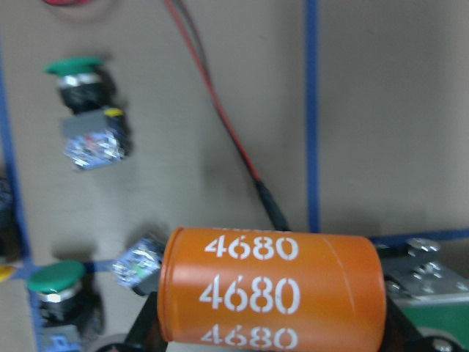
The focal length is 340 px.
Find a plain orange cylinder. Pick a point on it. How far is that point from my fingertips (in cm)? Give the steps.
Where the fingertips would meet: at (262, 299), depth ≈ 16.0 cm
Plain orange cylinder: at (243, 289), depth ≈ 12.0 cm
Ahead = object depth − fingertip depth = 12.0 − 16.0 = -4.0 cm
Right of the fingertips ≈ -1.0 cm
Down from the fingertips ≈ -1.8 cm
Total distance = √(ahead² + right² + down²) = √((-4.0)² + (-1.0)² + (-1.8)²) = 4.5 cm
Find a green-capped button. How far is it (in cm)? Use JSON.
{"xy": [59, 276], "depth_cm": 25.1}
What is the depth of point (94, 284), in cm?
28.8
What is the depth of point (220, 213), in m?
0.28
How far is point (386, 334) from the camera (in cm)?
12.4
